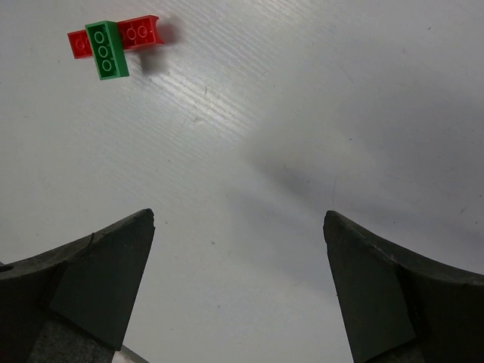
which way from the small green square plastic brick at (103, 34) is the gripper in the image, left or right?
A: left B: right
B
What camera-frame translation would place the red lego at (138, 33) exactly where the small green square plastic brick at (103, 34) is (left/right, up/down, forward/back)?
Left 0.020 meters, down 0.002 meters, back 0.003 meters
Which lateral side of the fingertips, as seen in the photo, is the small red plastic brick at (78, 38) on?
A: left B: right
A
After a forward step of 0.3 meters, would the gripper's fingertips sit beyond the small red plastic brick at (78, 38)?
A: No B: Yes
B
